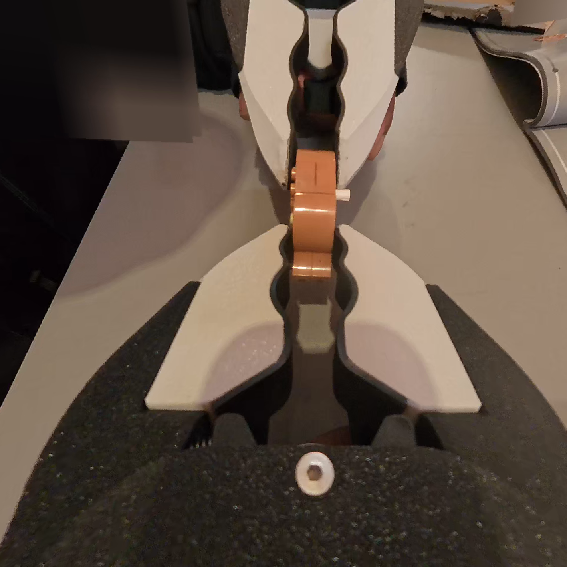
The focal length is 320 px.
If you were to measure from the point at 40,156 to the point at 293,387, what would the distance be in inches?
8.88

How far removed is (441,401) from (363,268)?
0.045 metres

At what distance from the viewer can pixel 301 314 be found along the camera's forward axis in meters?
0.181

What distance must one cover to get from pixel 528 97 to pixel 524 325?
7.46 inches

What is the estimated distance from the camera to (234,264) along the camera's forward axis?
10.3 cm

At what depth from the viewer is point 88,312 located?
0.690 ft

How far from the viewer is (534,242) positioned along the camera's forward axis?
17.0 cm

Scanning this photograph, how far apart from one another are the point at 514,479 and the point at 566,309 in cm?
14.6

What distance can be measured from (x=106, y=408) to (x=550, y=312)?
190 millimetres

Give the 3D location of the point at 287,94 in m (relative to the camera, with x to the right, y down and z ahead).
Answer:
(0.002, -0.083, 0.133)

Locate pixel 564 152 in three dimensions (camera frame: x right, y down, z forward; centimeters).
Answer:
(18.3, -8.6, 18.4)

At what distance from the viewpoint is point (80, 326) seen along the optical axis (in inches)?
8.15

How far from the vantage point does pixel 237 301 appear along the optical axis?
0.295ft

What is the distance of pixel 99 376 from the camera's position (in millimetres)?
74

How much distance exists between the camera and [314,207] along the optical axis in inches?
4.66

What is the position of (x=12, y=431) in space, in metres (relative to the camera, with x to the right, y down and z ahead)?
(-0.136, 0.073, 0.187)

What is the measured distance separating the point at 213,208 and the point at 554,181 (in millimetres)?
227

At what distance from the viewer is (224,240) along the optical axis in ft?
0.705
